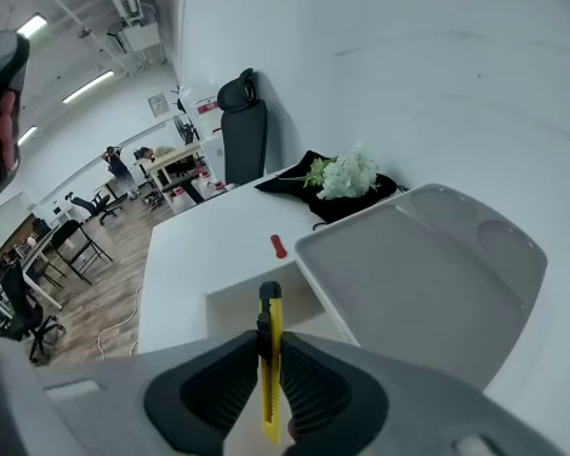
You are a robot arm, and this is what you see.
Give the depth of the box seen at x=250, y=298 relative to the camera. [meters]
About 0.20 meters.
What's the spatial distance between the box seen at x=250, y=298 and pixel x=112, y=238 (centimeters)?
About 355 centimeters apart.
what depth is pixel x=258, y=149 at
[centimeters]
The depth is 73 centimeters.
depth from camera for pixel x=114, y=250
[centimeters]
It's about 203 centimeters away.
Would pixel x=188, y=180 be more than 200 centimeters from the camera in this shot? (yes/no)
No
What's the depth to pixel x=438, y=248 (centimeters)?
Roughly 15 centimeters from the viewpoint.
